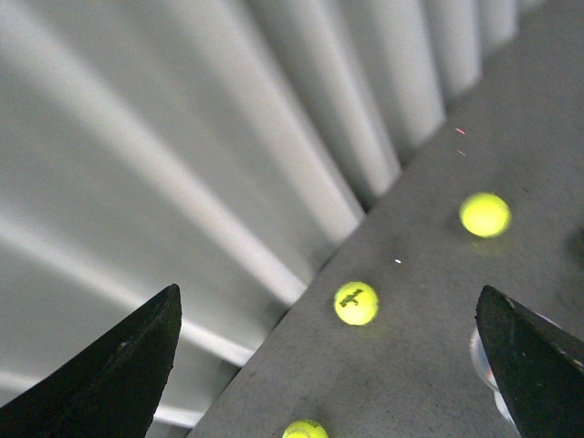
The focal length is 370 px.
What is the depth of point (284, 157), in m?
0.55
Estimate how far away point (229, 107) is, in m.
0.47
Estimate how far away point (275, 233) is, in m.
0.60
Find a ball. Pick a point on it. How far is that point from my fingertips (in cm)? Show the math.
Where the fingertips would meet: at (323, 301), depth ≈ 10.2 cm
Ball: at (356, 298), depth ≈ 57.6 cm
Ahead = object depth − fingertip depth = 57.6 − 10.2 = 47.4 cm
Right of the fingertips ≈ 9.3 cm
Down from the fingertips ≈ 9.6 cm
Distance = √(ahead² + right² + down²) = √(47.4² + 9.3² + 9.6²) = 49.2 cm
